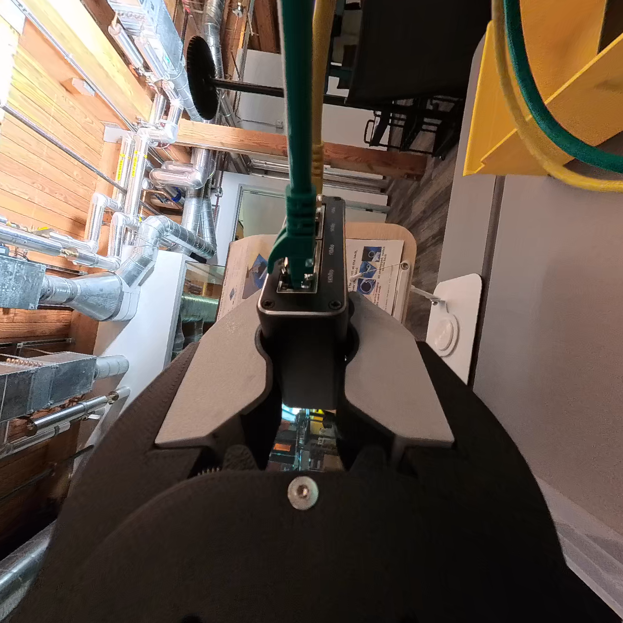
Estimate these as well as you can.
**Give the depth of pixel column 213, row 382 relative to the camera. I need it in mm.**
around 78 mm

**Give the depth of the switch at pixel column 303, row 310 relative to the camera. I need it in mm.**
around 80 mm

**Give the depth of the desk at pixel column 553, row 337 relative to the camera. I need it in mm.**
around 297 mm

